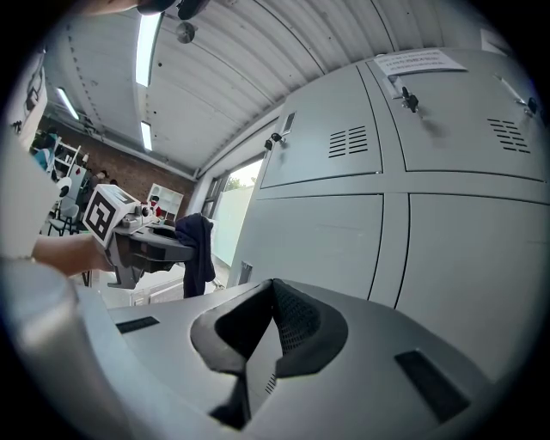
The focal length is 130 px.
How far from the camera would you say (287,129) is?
0.33 meters

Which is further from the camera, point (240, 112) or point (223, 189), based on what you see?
point (223, 189)

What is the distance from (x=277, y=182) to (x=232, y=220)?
77.46 inches

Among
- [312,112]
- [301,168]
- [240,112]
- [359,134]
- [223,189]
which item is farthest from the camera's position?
[223,189]

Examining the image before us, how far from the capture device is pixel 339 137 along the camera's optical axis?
204 mm

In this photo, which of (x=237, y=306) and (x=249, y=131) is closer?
(x=237, y=306)

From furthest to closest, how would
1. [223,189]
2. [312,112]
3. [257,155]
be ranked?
[223,189], [257,155], [312,112]

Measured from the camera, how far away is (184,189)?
12.050ft

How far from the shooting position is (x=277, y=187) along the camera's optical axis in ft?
0.93

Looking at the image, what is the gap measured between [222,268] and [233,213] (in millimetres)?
950

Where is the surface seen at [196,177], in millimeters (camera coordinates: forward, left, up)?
(3718, 2522, 1296)

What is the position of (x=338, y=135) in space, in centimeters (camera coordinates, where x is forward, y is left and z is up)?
(20.7, -12.0, 15.6)

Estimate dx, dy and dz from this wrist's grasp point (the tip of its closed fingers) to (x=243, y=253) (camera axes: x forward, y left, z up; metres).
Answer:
(0.187, 0.066, -0.032)

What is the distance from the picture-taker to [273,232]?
0.813 feet

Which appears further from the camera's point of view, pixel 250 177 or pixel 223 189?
pixel 223 189

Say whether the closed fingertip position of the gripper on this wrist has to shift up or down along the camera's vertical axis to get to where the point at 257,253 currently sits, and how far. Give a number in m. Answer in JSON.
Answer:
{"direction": "down", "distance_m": 0.022}

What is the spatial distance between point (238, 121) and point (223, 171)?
1528 millimetres

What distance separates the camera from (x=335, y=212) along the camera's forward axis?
17.5cm

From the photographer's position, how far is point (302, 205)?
0.22m

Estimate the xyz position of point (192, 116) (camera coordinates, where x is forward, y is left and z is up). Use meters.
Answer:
(1.693, 1.422, 1.763)

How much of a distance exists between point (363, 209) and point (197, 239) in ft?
0.77

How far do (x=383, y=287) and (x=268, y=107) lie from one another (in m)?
2.06

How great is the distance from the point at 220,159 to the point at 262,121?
1.59 m

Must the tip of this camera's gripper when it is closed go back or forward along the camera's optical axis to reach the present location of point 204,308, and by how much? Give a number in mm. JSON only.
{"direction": "back", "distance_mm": 47}

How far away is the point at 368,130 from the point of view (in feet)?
0.54

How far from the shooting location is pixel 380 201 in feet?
0.44

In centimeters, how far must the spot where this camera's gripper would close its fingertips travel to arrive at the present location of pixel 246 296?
3.1
